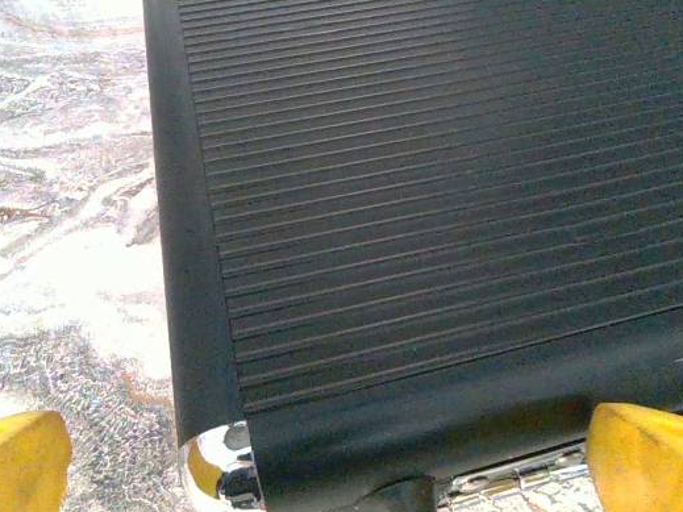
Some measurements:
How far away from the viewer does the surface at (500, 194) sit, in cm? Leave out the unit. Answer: 12.3
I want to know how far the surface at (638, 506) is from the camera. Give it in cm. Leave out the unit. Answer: 8.3
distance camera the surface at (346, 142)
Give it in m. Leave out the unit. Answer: 0.133
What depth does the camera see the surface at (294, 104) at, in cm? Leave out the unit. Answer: 14.2
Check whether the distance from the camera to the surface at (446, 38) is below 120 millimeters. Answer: No.
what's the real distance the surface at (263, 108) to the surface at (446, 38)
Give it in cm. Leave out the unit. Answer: 6.3
